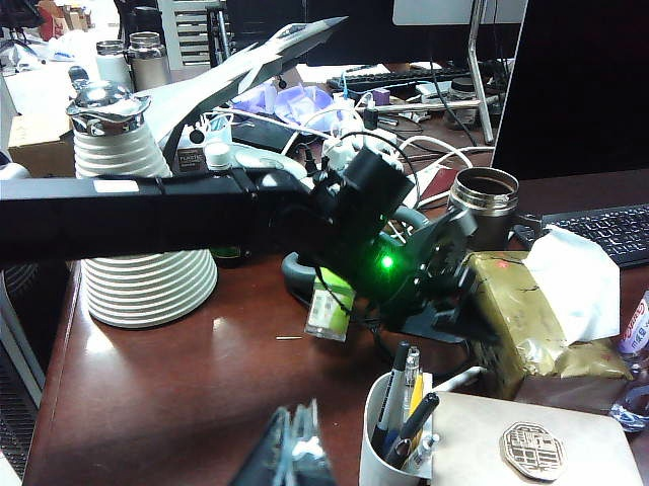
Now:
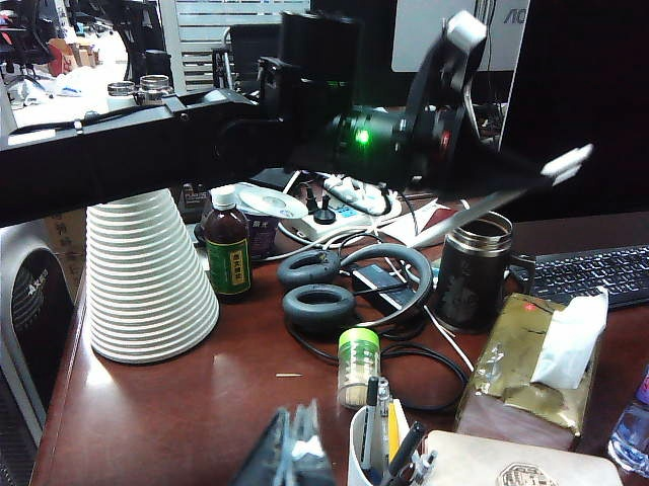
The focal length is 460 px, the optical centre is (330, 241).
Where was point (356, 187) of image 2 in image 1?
[356, 148]
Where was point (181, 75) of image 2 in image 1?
[174, 35]
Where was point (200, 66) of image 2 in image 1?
[194, 26]
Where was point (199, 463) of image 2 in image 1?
[199, 425]
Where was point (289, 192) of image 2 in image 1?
[287, 154]
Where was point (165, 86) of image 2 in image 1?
[156, 44]
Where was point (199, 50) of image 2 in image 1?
[193, 9]
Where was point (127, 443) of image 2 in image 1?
[127, 407]
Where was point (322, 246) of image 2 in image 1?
hidden
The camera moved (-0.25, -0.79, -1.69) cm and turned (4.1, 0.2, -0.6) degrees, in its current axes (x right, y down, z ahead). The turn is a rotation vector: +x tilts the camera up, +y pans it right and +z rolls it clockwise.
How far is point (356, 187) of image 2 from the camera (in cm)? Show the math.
In image 1: (356, 148)
Lens distortion: small
With the camera's turn undone = (356, 148) rotated by (-4.1, -0.2, 0.6) degrees = (355, 182)
Parallax in y = 182 − 187 = -5 px, too small to triangulate
Estimated depth ≈ 90.3 cm
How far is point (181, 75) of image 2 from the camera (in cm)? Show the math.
In image 1: (174, 35)
Lens distortion: small
With the camera's turn undone = (174, 35) rotated by (-4.1, -0.2, 0.6) degrees = (179, 72)
Parallax in y = 72 − 75 = -3 px, too small to triangulate
Estimated depth ≈ 264.3 cm
